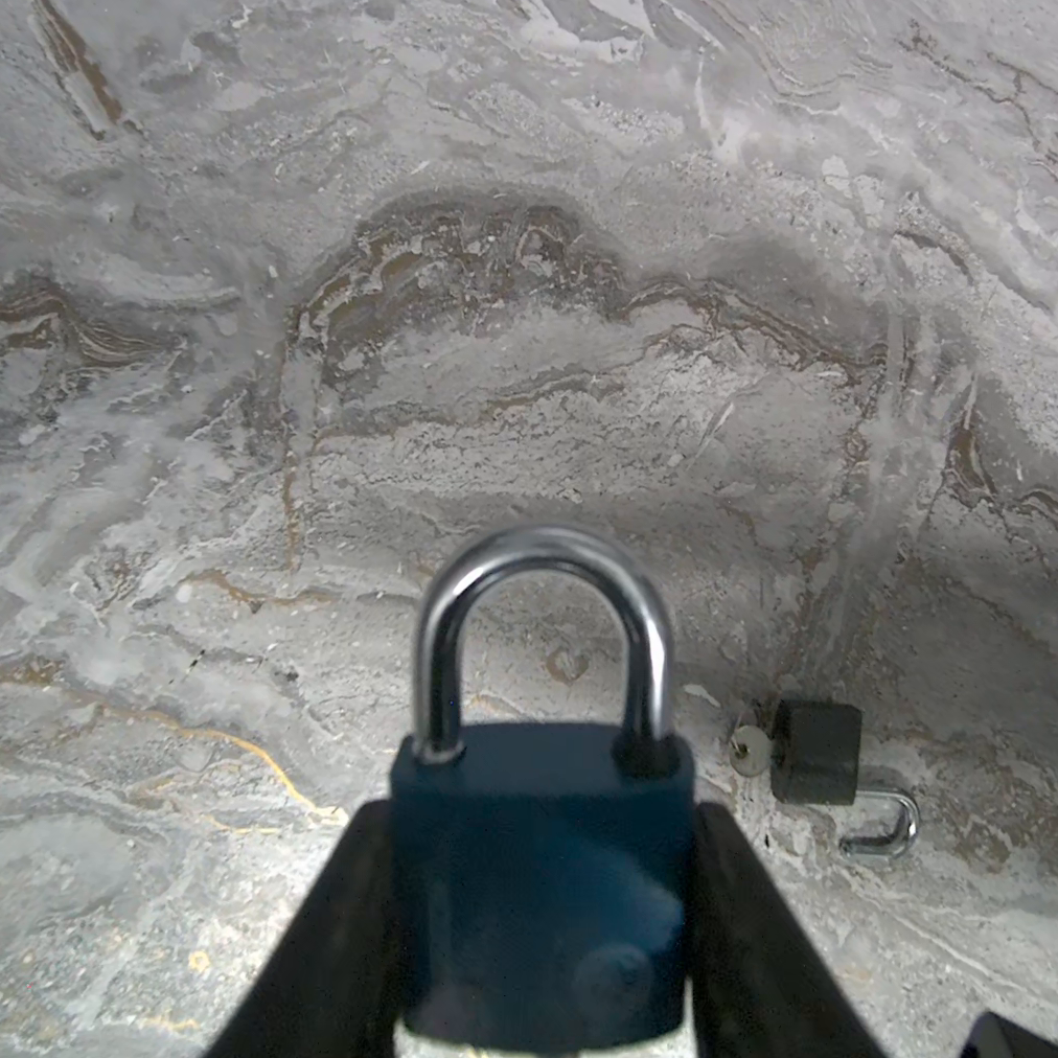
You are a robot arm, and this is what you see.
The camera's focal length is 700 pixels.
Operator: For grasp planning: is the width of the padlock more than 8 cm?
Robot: No
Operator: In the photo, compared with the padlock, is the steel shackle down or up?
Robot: up
